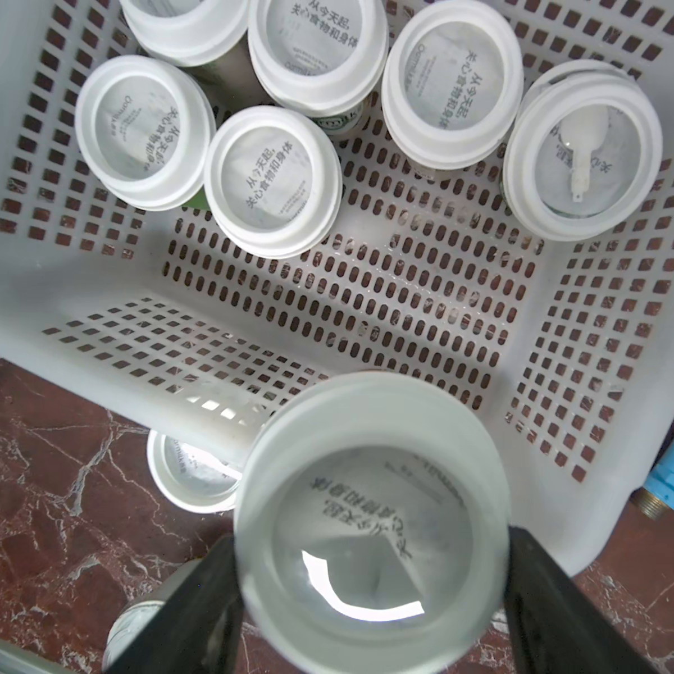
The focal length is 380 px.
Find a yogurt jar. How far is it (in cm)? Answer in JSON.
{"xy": [317, 43], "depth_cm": 19.3}
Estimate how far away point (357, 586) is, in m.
0.10
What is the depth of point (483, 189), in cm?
26.3
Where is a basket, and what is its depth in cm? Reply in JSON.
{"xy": [186, 331], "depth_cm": 25.6}
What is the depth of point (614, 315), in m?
0.20
